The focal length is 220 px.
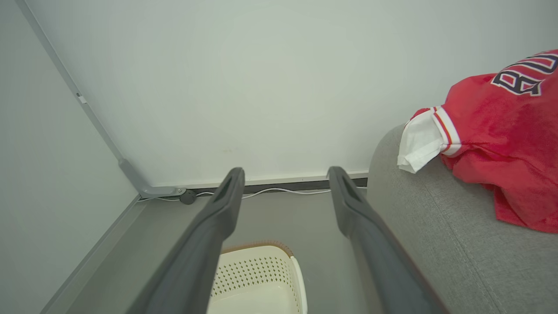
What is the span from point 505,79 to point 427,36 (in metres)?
0.305

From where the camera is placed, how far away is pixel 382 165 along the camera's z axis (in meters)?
0.422

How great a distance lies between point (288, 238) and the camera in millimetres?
611

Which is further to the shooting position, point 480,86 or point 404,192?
point 404,192

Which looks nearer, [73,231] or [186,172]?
[73,231]

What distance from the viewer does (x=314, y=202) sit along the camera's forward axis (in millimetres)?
705

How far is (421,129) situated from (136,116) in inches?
29.66

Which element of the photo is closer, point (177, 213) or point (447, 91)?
point (447, 91)

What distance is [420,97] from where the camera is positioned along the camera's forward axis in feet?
1.817

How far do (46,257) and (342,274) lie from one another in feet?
2.416

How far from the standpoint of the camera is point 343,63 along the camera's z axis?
0.529m

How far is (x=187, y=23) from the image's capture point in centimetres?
51.3

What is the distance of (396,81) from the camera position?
0.539m

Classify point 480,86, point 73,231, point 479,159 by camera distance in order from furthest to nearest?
point 73,231, point 480,86, point 479,159

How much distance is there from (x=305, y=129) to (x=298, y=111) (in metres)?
0.062

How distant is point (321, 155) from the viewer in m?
0.686

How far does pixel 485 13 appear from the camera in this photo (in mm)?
430

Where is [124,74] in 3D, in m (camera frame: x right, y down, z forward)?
(-0.442, -0.231, 0.599)

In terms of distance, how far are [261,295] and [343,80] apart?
0.561 meters

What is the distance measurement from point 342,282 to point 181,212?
0.585 m

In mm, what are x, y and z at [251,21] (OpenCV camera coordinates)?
(-65, -313, 498)

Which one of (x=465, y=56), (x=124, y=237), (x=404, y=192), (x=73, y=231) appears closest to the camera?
(x=404, y=192)

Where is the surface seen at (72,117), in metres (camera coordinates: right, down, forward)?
(-0.605, -0.111, 0.606)
